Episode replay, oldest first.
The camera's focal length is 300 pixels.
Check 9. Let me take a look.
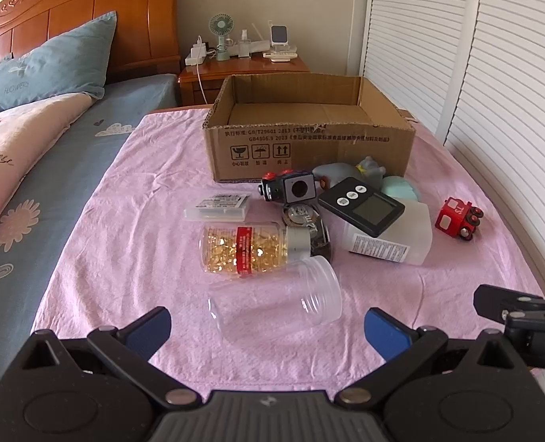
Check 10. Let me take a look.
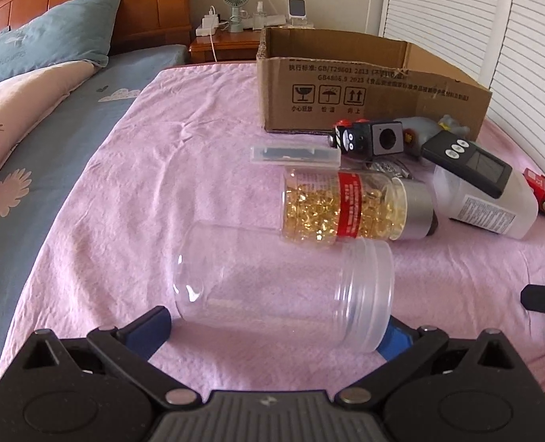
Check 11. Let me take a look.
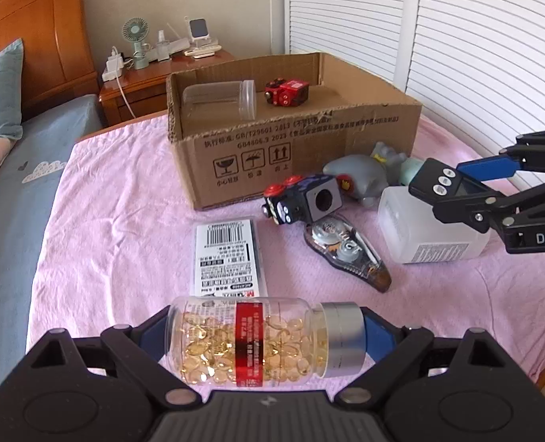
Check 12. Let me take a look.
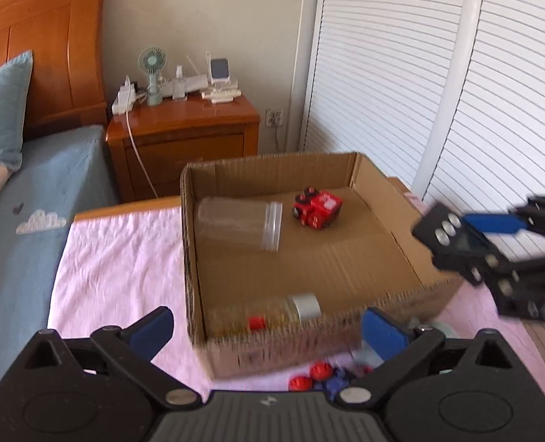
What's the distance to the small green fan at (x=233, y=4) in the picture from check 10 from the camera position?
0.913 meters
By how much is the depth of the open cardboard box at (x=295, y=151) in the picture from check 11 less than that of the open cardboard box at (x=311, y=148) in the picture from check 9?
0.076 meters
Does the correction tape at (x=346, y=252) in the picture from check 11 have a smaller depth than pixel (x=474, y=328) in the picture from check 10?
no
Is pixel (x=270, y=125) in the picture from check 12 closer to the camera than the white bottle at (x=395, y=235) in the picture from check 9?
no
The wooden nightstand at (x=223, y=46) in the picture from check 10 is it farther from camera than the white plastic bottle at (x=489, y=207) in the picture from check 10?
yes
